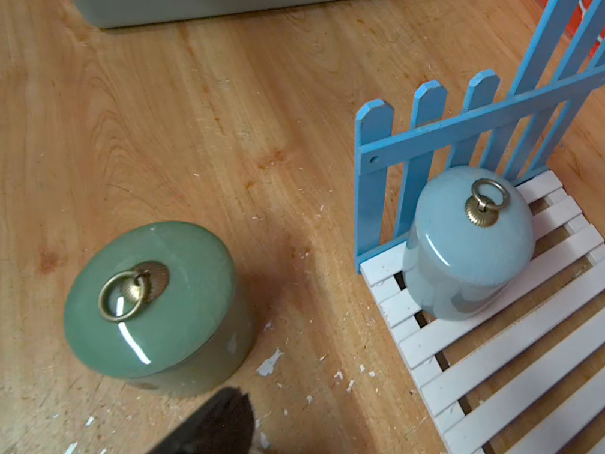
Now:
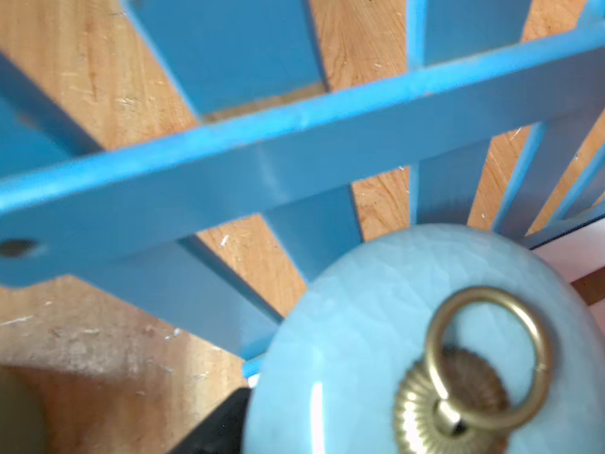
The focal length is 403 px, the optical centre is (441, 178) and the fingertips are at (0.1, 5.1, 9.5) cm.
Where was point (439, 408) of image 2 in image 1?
[478, 204]
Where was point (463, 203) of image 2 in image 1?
[465, 164]
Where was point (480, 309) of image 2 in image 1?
[484, 185]
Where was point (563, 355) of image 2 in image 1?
[511, 198]
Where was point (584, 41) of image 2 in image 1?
[509, 102]
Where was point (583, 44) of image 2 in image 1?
[509, 103]
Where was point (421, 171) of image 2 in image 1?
[455, 147]
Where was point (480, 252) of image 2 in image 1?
[480, 172]
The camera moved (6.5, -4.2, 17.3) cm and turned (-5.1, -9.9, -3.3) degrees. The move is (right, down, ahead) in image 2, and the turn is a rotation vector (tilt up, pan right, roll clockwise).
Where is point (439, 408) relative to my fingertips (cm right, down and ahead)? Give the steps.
Same point in image 1: (478, 204)
Lens distortion: small
Corrected for the turn = (478, 204) rotated by (5.1, 9.9, 3.3) degrees = (549, 172)
Parallax in y = 172 - 408 = -236 px
Pixels from centre = 172 - 178 = -6 px
Depth = (focal length * move down - pixels from centre * move ahead) / parallax = (403 * (-4.2) - (-6) * 17.3) / (-236) = (-1692.6 - (-103.8)) / (-236) = -1588.8 / (-236) = 6.7 cm
Right of the camera: about 0.0 cm
Down from the camera: about 3.6 cm
Offset = (right, down, depth) - fingertips = (0.0, 3.6, 6.7) - (0.1, 5.1, 9.5) = (-0.1, -1.5, -2.8) cm
Between the fingers? no
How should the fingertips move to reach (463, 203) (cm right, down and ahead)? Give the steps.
Same point in image 1: (465, 164)
Lens distortion: small
Corrected for the turn = (465, 164) rotated by (5.1, 9.9, 3.3) degrees = (539, 130)
Parallax in x = 539 - 463 = 76 px
Pixels from centre = 539 - 441 = 98 px
Depth = (focal length * move right - pixels from centre * move ahead) / parallax = (403 * 6.5 - 98 * 17.3) / 76 = (2619.5 - 1695.4) / 76 = 924.1 / 76 = 12.2 cm
Right of the camera = (x - centre x) * depth / focal length = (463 - 441) * 12.2 / 403 = 0.7 cm
Down from the camera = (y - centre y) * depth / focal length = (203 - 178) * 12.2 / 403 = 0.8 cm
Offset = (right, down, depth) - fingertips = (0.7, 0.8, 12.2) - (0.1, 5.1, 9.5) = (0.6, -4.3, 2.7) cm
Between the fingers? no
